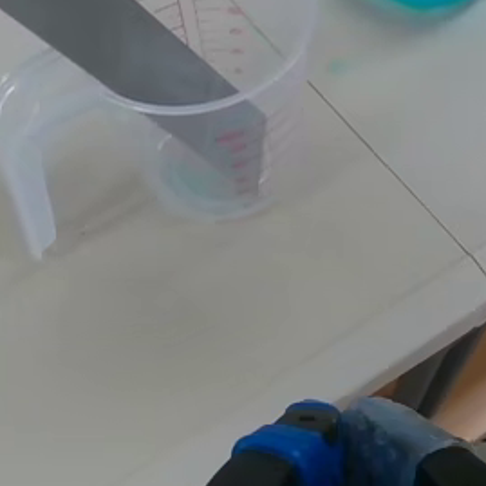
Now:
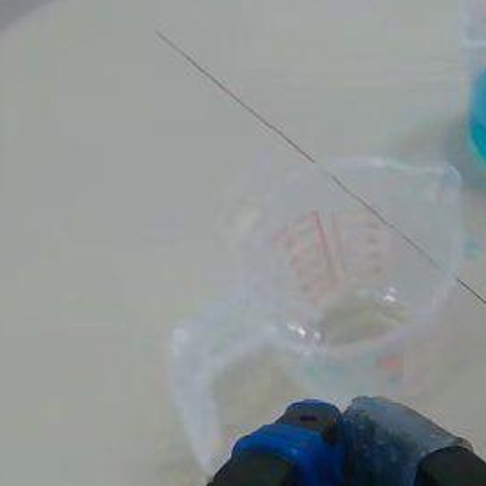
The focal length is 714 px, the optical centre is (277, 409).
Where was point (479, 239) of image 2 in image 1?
[352, 61]
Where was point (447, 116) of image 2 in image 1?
out of view
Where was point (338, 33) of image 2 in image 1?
out of view
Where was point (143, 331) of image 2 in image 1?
out of view
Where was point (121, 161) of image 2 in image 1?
out of view
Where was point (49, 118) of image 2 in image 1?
out of view
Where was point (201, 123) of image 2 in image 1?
out of view
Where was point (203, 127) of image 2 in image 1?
out of view
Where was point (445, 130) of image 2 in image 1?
out of view
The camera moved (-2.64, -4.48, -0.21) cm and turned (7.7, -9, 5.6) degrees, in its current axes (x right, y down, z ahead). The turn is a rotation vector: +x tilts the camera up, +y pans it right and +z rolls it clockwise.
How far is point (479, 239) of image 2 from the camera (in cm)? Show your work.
Match in image 1: (352, 61)
Lens distortion: small
With the camera's turn undone = (352, 61) rotated by (-7.7, 9, -5.6) degrees = (432, 155)
Shift in y = 155 − 239 = -84 px
Pixels from centre = 155 − 409 = -254 px
Depth = (focal length × move down − pixels from centre × move ahead) / shift = (714 × (-4.48) − (-254) × (-0.21)) / (-84) = (-3198.72 − 53.34) / (-84) = -3252.06 / (-84) = 38.7 cm
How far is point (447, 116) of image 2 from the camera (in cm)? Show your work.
Match in image 1: out of view, so can't triangulate
Depth ≈ 42.5 cm
